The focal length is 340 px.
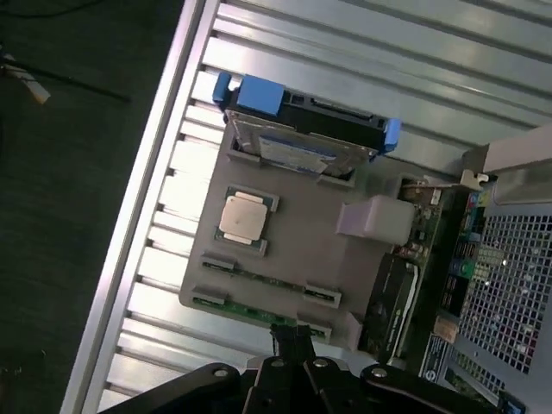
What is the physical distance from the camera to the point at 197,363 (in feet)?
1.190

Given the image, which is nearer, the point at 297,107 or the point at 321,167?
the point at 297,107

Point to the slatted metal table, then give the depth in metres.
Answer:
(362, 52), 0.375 metres

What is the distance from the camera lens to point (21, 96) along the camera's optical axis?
4.061 feet

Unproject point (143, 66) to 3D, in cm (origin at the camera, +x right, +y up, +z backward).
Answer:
(-48.4, 53.0, -123.9)

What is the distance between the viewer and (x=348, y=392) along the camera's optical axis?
0.089m

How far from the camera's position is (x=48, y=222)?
3.976ft

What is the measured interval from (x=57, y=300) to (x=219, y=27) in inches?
47.74

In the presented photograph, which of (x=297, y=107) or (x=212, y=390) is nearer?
(x=212, y=390)

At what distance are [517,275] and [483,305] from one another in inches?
1.58

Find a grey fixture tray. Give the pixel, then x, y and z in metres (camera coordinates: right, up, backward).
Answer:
[302,242], at (0.028, -0.033, -0.358)

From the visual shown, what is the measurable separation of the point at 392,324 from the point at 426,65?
0.925 feet

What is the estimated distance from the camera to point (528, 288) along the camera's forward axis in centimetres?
24.1

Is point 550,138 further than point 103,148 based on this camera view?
No

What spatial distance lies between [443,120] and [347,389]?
1.177 feet

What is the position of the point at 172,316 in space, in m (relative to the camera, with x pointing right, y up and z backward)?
(-0.111, -0.113, -0.363)

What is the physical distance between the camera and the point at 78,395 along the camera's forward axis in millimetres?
359

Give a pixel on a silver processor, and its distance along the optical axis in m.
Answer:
(243,216), 0.345 m

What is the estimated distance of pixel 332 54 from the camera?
14.72 inches

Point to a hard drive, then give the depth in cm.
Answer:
[297, 142], 23.9 cm

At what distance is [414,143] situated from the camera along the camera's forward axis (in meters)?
0.369
